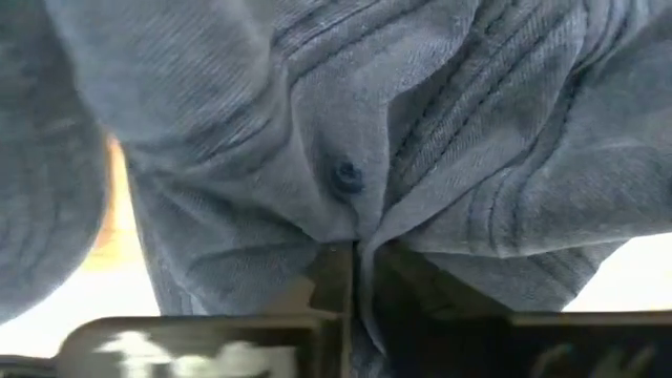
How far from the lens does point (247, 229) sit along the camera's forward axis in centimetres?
10.9

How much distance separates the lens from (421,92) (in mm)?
98

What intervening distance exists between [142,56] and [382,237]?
0.263ft

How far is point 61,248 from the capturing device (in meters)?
0.115

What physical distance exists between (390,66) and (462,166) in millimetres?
36

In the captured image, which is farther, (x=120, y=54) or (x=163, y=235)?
(x=163, y=235)

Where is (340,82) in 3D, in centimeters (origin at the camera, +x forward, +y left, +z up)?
(9.5, -0.2, 3.0)

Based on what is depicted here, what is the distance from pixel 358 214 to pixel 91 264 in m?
0.115

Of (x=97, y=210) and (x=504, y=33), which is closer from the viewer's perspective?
(x=504, y=33)

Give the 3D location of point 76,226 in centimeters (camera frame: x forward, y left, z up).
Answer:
(11.5, 8.8, -1.3)

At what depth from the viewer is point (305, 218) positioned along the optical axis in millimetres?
105

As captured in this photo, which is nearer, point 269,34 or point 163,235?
point 269,34

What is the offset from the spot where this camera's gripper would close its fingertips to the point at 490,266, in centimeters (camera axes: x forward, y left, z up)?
(0.5, -4.2, -0.8)

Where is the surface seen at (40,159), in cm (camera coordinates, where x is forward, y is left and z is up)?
(10.0, 8.8, 0.9)

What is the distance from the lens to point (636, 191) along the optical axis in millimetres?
96

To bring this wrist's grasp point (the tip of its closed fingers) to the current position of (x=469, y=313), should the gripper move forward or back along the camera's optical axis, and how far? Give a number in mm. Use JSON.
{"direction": "back", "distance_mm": 51}

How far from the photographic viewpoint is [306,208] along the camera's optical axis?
104 mm

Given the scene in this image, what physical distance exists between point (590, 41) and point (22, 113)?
0.523ft

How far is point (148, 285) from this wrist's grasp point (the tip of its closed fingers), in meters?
0.101

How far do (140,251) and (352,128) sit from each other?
100 millimetres

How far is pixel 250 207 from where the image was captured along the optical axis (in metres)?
0.107

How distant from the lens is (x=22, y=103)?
0.302ft

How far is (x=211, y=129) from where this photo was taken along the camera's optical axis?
0.313 ft

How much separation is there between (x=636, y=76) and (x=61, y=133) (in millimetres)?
168

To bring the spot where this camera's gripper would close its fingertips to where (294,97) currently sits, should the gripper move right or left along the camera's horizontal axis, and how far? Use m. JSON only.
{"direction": "left", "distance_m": 0.022}
